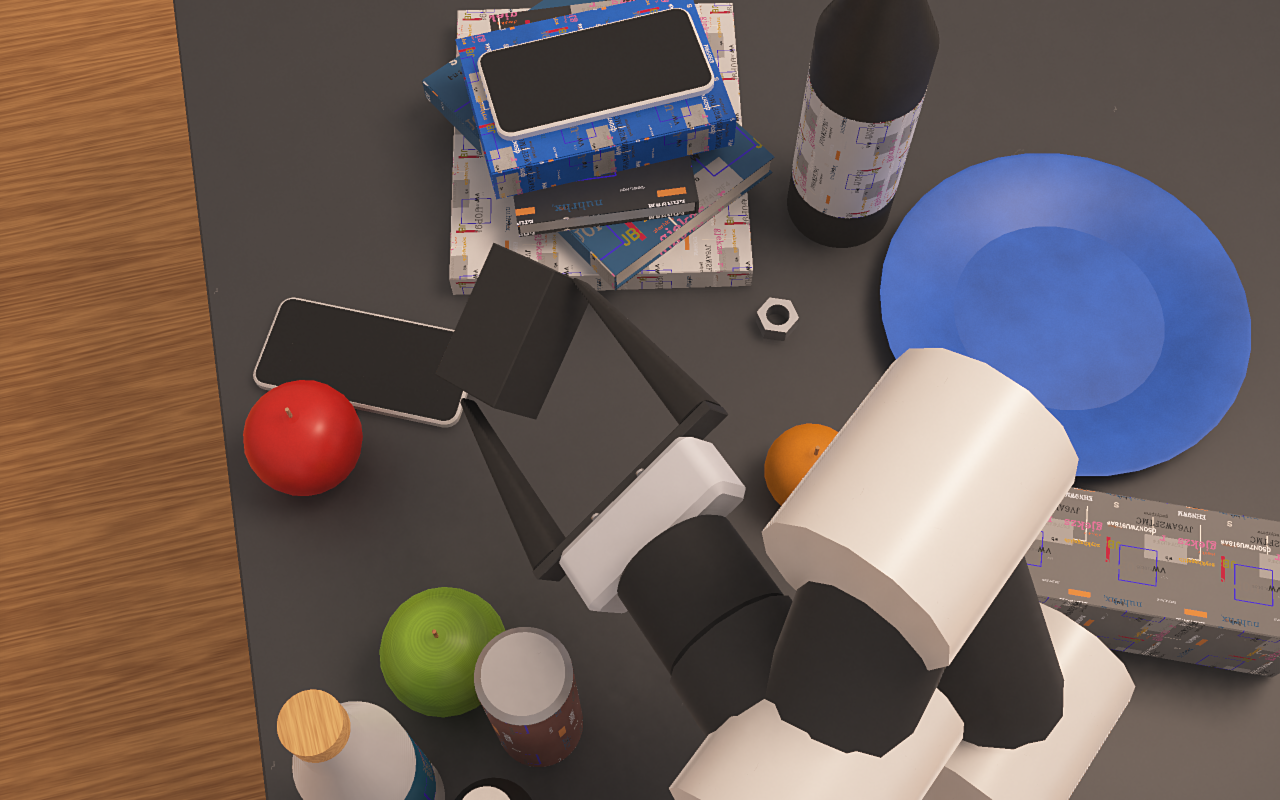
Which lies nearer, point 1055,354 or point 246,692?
point 1055,354

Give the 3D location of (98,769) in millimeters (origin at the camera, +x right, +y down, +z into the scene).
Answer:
(-577, 394, 1448)

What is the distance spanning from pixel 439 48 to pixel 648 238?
0.860 ft

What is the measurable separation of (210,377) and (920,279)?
992 mm

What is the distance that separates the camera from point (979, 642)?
60.1 centimetres

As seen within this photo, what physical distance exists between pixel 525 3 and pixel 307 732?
2.180 feet

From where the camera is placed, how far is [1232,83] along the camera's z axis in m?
1.05

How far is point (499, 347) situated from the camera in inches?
29.19

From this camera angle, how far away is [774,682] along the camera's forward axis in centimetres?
60.3

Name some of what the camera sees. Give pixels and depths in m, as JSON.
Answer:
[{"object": "box", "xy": [1164, 579], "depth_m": 0.800}]

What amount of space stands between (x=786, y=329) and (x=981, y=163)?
200mm

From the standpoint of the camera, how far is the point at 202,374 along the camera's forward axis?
64.74 inches

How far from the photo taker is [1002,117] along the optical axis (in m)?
1.03

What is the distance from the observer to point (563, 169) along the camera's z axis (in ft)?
3.03

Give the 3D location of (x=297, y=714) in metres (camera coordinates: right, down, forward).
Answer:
(-0.155, 0.143, 0.616)

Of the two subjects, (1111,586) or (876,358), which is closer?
(1111,586)

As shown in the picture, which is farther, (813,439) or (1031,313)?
(1031,313)

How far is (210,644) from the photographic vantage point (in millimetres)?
1504
